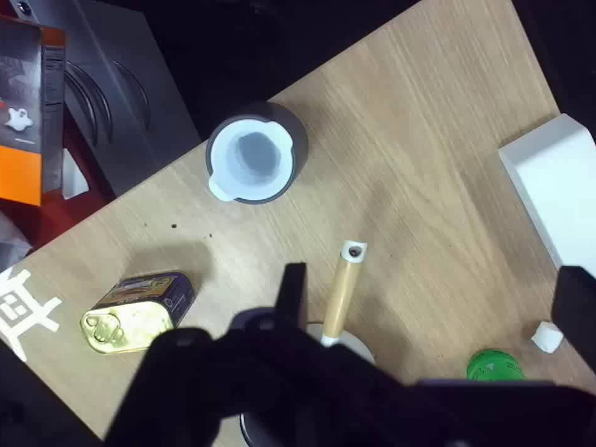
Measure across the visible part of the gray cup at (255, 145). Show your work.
Real size ≈ 9.8 cm
Endpoints: (252, 104), (261, 203)
Apparent size = √((261 - 252)² + (203 - 104)²) = 99 px
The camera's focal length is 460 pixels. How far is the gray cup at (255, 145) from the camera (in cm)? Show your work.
Depth = focal length · real size / apparent size = 460 · 9.8 / 99 = 45.5 cm
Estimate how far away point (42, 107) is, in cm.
65.0
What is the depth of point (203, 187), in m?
0.531
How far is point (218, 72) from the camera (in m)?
1.259
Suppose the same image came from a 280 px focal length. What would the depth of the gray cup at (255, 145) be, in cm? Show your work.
Depth = focal length · real size / apparent size = 280 · 9.8 / 99 = 27.7 cm
